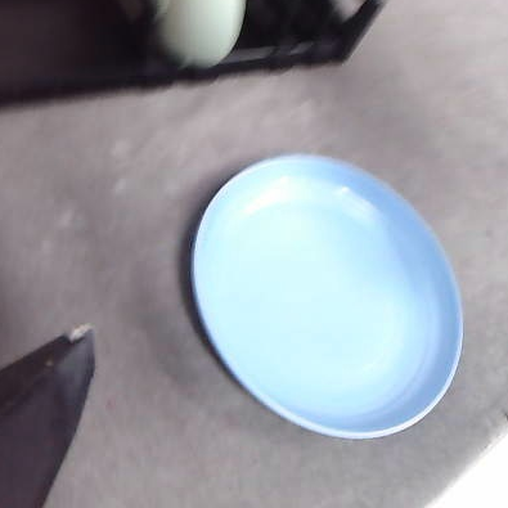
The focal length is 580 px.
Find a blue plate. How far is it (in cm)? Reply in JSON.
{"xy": [324, 283], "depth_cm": 41.3}
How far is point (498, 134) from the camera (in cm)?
61.5
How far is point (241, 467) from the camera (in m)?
0.329
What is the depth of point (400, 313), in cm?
42.7
